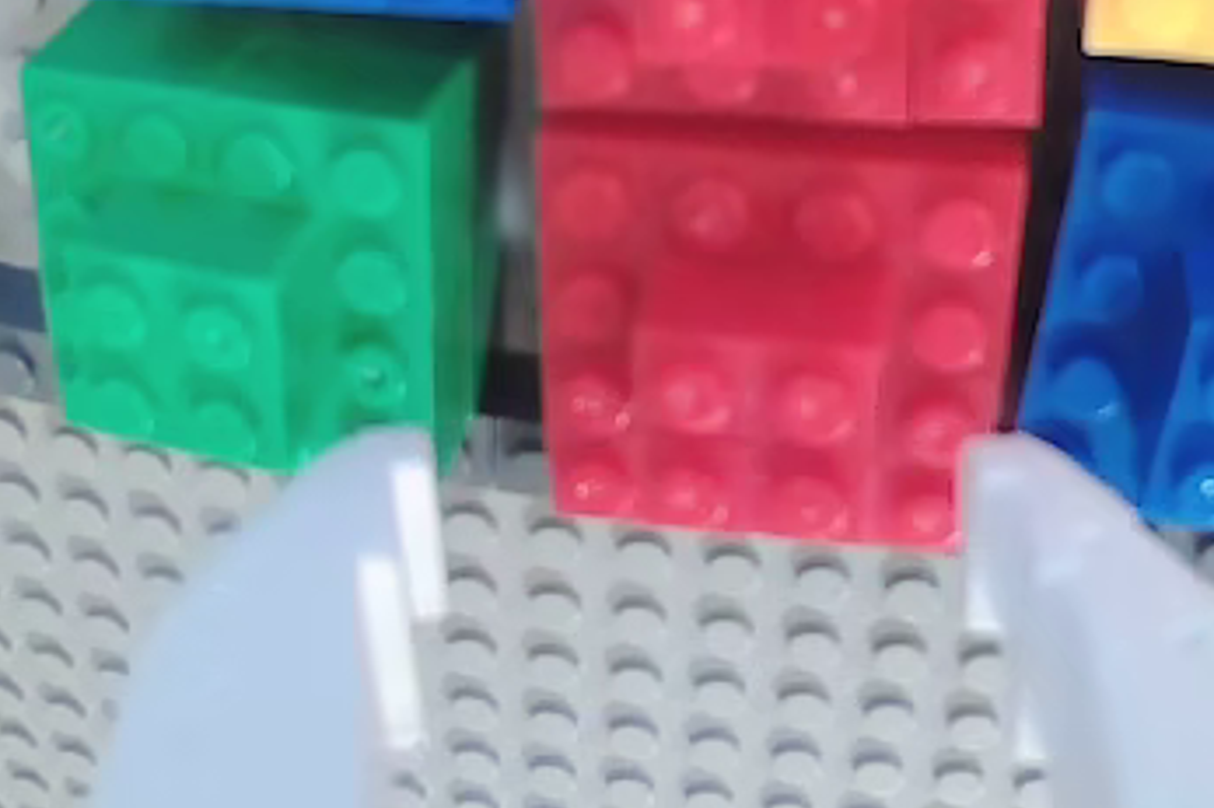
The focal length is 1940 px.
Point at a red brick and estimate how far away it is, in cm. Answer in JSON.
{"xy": [774, 323], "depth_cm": 12.1}
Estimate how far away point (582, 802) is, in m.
0.187
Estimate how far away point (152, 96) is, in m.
0.128
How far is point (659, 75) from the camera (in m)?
0.121
